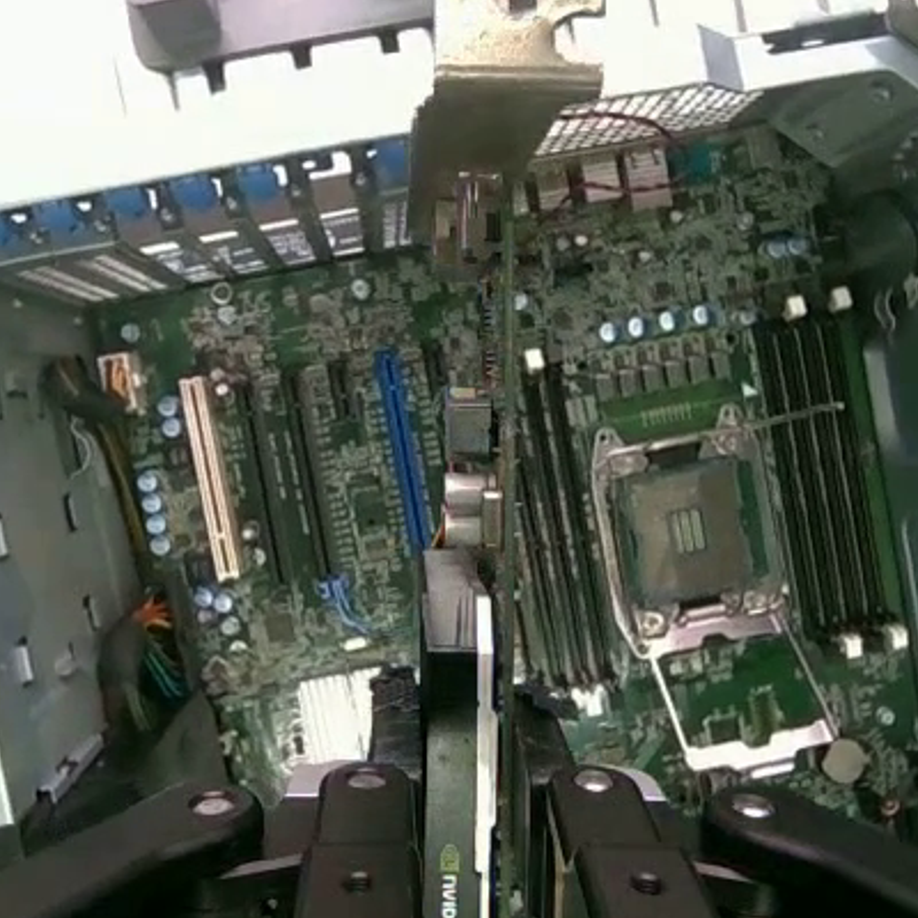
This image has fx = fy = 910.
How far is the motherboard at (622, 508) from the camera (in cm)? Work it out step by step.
Physical size ~ 31.3 cm
Opposite edges: (168, 584), (877, 466)
Apparent size = sqrt((877 - 168)**2 + (584 - 466)**2) = 719 px
Distance = focal length * physical size / apparent size = 910 * 31.3 / 719 = 39.6 cm
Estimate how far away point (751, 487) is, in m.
0.397
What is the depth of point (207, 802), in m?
0.102
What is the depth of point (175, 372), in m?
0.388
